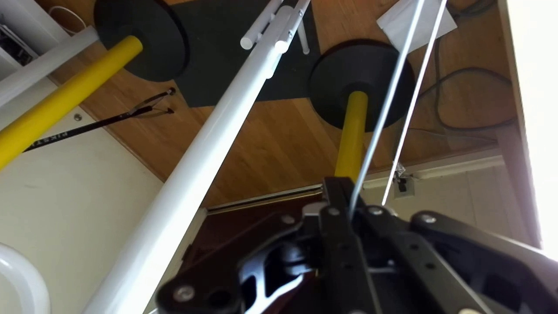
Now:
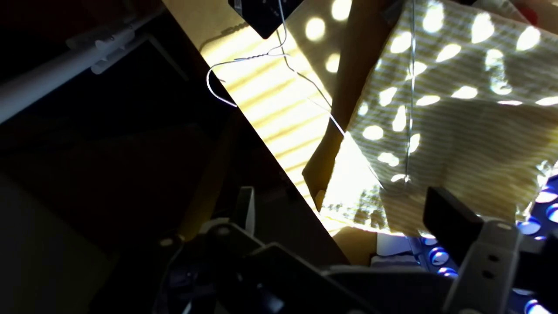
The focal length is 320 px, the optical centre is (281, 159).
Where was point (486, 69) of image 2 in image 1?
out of view
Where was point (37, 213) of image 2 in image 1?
[133, 169]
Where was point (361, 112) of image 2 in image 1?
out of view
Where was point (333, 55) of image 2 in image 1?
out of view
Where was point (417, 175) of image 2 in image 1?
out of view
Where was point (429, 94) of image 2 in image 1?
out of view
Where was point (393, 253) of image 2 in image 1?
out of view
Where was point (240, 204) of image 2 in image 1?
on the gripper
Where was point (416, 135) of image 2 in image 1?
out of view
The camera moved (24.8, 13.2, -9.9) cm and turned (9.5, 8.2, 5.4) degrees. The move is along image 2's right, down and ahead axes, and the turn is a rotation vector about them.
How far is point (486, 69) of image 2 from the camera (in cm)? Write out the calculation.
In image 1: out of view, so can't triangulate
Depth ~ 32.6 cm
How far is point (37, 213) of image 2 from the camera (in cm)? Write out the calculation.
In image 1: (133, 169)
Lens distortion: small
Without the rotation = (133, 169) rotated by (-9.5, -8.2, -5.4) degrees = (73, 244)
Parallax in x = 73 - 37 = 36 px
Pixels from centre = 73 - 281 = -208 px
Depth = (focal length * move right - pixels from centre * move ahead) / parallax = (320 * 24.8 - (-208) * (-9.9)) / 36 = (7936 - 2059.2) / 36 = 5876.8 / 36 = 163.2 cm
